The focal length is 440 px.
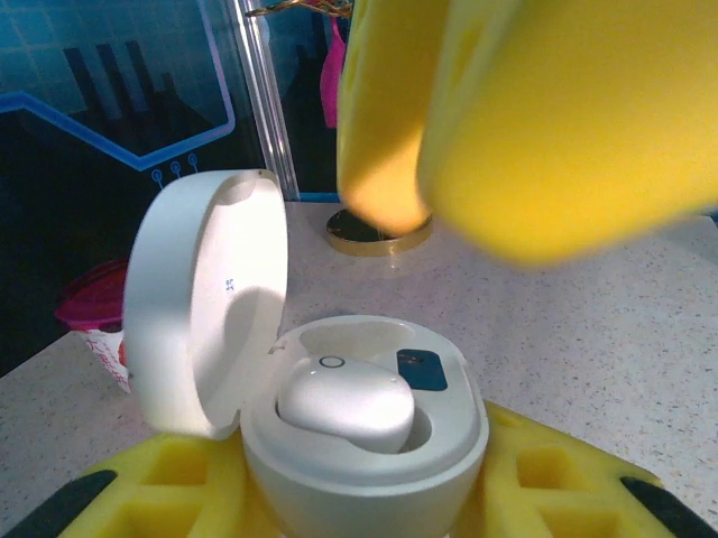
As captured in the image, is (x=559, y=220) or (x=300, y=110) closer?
(x=559, y=220)

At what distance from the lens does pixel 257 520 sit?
6.2cm

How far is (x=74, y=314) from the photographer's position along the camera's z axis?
1.156ft

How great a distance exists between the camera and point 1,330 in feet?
1.526

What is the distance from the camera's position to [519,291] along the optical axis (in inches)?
18.45

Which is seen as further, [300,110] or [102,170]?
[300,110]

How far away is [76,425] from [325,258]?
0.334 metres

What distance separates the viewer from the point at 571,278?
1.569 feet

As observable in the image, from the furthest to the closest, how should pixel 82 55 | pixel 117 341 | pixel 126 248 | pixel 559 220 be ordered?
pixel 126 248
pixel 82 55
pixel 117 341
pixel 559 220

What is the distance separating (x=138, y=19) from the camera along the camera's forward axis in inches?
22.48

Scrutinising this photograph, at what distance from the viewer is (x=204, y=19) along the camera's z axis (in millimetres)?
668

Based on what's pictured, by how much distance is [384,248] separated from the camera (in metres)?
0.579

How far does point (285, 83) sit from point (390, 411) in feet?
2.620

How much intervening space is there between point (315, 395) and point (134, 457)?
28 mm

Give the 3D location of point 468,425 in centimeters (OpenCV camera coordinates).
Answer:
(1.6, 2.3, 6.5)

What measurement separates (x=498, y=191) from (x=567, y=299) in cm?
45.9

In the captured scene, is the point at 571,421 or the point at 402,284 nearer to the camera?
the point at 571,421

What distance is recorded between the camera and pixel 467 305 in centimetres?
46.2

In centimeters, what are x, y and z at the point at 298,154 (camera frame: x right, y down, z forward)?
(-11.4, -21.7, 83.0)

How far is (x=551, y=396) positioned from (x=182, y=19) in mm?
685

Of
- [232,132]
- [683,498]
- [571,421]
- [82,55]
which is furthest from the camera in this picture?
[232,132]

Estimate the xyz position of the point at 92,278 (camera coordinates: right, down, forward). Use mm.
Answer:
(-237, 9, 385)
